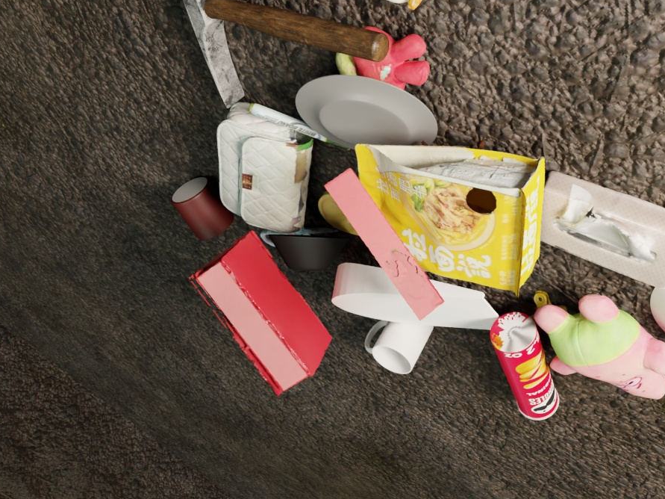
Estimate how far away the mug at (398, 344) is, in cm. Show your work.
Edge pixels: (364, 340), (428, 340)
Physical span across the line of sight ≈ 10.8 cm
Apparent span = 428 − 364 = 64 px
Focal length ≈ 680 px
Distance from the camera = focal length × physical span ÷ apparent span = 680 × 10.8 ÷ 64 = 114.8 cm
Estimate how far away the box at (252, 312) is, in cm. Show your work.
Edge pixels: (220, 254), (313, 375)
Physical span across the line of sight ≈ 24.2 cm
Apparent span = √((313 − 220)² + (375 − 254)²) = 153 px
Distance from the camera = focal length × physical span ÷ apparent span = 680 × 24.2 ÷ 153 = 107.6 cm
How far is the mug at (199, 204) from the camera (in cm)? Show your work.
Edge pixels: (184, 183), (220, 234)
Physical span across the line of sight ≈ 10.7 cm
Apparent span = √((220 − 184)² + (234 − 183)²) = 62 px
Distance from the camera = focal length × physical span ÷ apparent span = 680 × 10.7 ÷ 62 = 117.4 cm
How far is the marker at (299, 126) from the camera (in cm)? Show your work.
Edge pixels: (248, 109), (351, 149)
Physical span across the line of sight ≈ 14.9 cm
Apparent span = √((351 − 248)² + (149 − 109)²) = 110 px
Distance from the camera = focal length × physical span ÷ apparent span = 680 × 14.9 ÷ 110 = 92.1 cm
